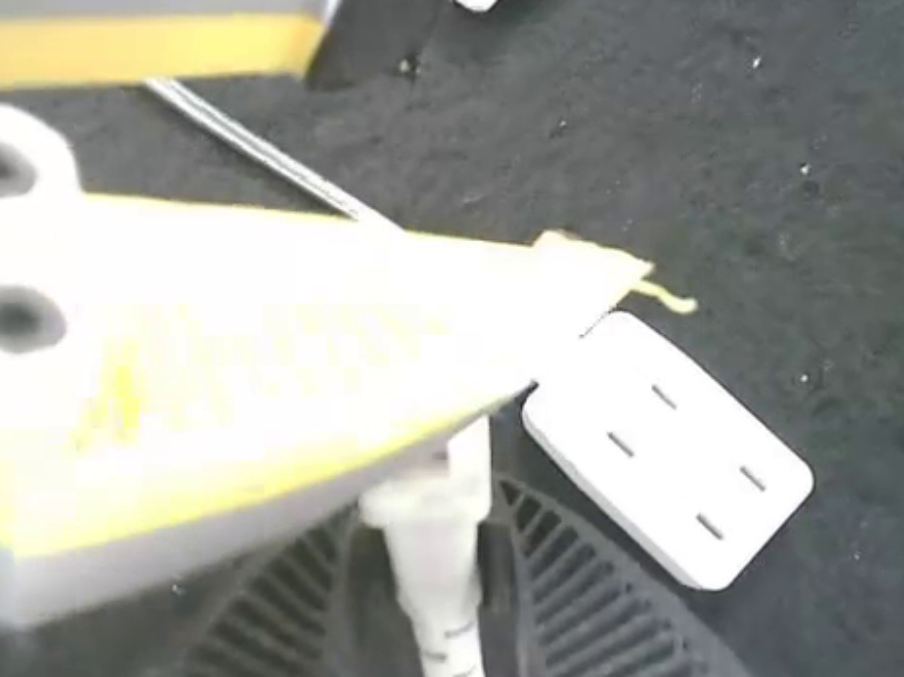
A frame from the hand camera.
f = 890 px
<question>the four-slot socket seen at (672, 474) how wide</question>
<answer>~3.1 cm</answer>
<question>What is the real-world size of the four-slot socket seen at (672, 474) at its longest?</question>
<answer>~4.6 cm</answer>
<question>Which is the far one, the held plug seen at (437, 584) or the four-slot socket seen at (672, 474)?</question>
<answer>the four-slot socket</answer>
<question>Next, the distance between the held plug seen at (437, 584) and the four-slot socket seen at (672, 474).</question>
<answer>~5.8 cm</answer>
